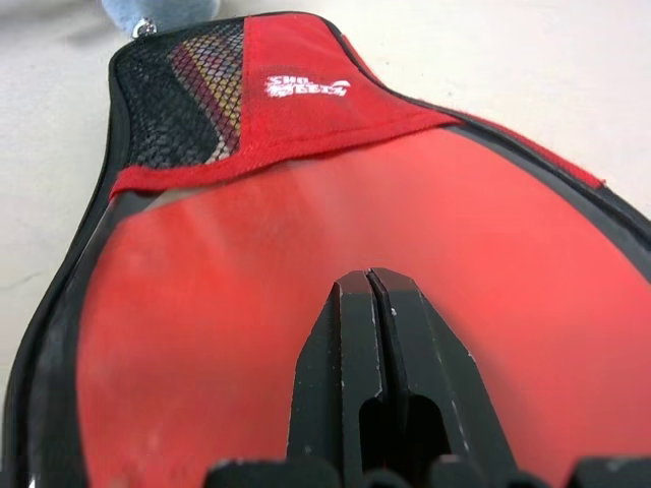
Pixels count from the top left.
Input: Could you estimate how much farther pixel [500, 159] is from the camera than pixel [345, 261]? Tell me briefly.
Output: 2.1 cm more distance.
Input: Need the camera-distance difference: pixel [26, 277] minus pixel [187, 384]. Tell me briefly.
Output: About 4.1 cm.
Input: What's the spatial distance between pixel [26, 277] and pixel [345, 261]? Tell me briefly.
Output: Roughly 10.8 cm in a straight line.
Input: Distance of pixel [256, 228] from the lens? Tell me briefly.
Output: Roughly 11.7 cm from the viewpoint.
Input: Depth estimate for pixel [247, 322], please. Tell me briefly.
Output: I'd estimate 10.2 cm.
